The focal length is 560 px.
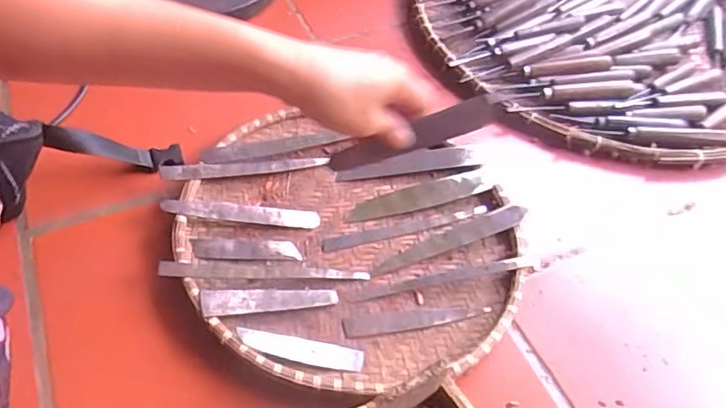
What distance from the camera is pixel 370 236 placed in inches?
23.12

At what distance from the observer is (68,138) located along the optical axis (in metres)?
0.53

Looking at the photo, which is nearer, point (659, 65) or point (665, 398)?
point (665, 398)

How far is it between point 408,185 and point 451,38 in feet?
0.87

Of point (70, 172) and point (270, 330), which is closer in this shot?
point (270, 330)

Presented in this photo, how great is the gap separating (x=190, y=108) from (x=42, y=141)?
0.17 meters

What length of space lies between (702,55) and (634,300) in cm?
42.2

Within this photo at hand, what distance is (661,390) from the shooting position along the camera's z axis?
531 mm

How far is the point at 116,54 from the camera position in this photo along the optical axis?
308 mm

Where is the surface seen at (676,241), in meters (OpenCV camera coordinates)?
(0.328, 0.038, 0.634)

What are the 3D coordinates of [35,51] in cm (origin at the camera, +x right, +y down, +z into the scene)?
(-19.0, -8.8, 30.3)

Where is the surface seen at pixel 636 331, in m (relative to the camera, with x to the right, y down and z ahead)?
(0.254, 0.118, 0.564)

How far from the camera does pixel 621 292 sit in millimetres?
592

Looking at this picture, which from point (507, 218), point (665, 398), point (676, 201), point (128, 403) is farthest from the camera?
point (676, 201)

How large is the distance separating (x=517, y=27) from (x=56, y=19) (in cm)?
63.2

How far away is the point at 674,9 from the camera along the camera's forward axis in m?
0.86

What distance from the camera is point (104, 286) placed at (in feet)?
1.72

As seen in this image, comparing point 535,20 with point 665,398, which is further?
point 535,20

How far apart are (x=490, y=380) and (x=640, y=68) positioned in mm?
489

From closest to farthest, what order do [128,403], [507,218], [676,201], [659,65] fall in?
[128,403] < [507,218] < [676,201] < [659,65]

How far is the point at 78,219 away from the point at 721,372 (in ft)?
2.07

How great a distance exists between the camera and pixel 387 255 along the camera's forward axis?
1.888 feet

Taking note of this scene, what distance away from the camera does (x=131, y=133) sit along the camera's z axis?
643mm
